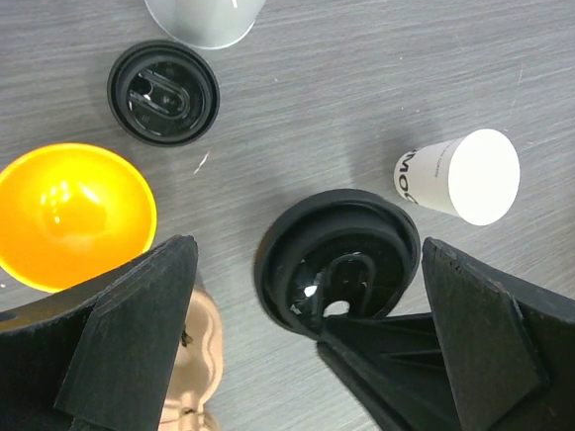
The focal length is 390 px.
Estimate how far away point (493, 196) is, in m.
0.365
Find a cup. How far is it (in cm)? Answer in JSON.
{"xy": [465, 178], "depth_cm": 35.2}
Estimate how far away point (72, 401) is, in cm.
7.2
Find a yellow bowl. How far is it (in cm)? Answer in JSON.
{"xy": [77, 208], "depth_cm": 31.6}
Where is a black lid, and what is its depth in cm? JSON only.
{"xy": [163, 92], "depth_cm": 31.2}
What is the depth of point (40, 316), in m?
0.074
